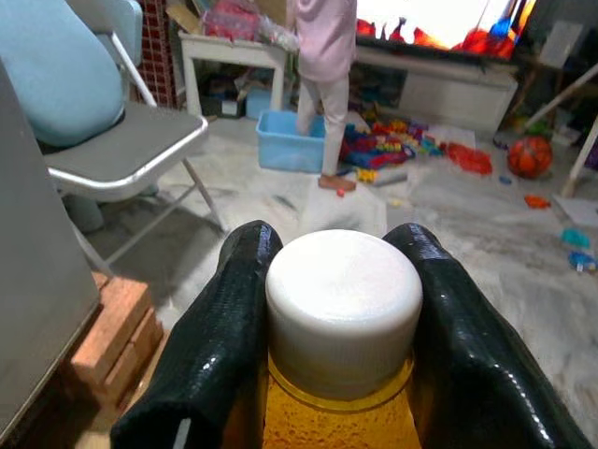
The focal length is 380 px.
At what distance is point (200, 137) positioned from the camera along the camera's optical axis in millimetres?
993

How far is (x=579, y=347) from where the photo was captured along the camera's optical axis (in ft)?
3.57

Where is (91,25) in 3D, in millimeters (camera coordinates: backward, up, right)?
(-983, 504, -536)

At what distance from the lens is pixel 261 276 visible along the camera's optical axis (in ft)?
0.23

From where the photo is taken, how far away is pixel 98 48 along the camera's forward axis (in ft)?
3.06

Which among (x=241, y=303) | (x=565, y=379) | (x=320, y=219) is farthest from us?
(x=320, y=219)

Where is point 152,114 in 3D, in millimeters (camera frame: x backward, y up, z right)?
(-1055, 293, -403)

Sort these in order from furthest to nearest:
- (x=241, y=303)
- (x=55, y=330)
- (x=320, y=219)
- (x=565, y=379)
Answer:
(x=320, y=219) → (x=565, y=379) → (x=55, y=330) → (x=241, y=303)

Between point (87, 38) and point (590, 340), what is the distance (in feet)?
5.25

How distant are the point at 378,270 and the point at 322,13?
52.47 inches

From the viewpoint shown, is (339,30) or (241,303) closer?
(241,303)

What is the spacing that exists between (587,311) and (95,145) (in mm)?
1515

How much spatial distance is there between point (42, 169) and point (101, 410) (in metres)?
0.57

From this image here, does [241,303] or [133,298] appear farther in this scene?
[133,298]

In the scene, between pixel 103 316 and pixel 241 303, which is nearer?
pixel 241 303

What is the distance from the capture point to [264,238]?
8.2 cm

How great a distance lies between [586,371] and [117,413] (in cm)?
120.8

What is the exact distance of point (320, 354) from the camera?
63 millimetres

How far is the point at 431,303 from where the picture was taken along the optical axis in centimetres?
6.5

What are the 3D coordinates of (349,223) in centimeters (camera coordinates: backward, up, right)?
(-143.3, -1.3, 19.8)

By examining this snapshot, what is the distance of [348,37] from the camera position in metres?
1.26

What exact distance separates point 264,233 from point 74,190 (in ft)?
2.92

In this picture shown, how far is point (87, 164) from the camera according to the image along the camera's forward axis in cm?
85.5
